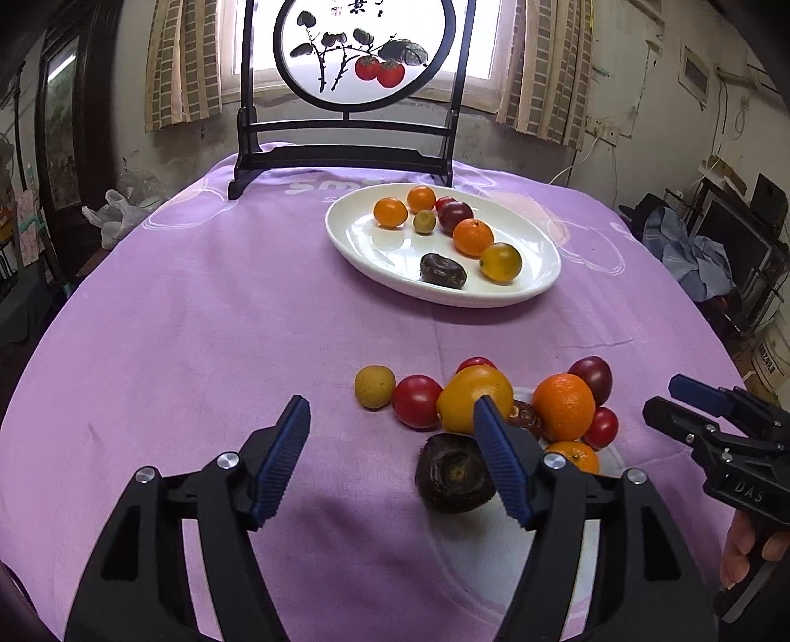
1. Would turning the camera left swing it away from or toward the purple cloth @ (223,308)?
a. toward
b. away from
a
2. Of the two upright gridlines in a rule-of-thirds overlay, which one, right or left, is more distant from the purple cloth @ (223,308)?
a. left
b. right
b
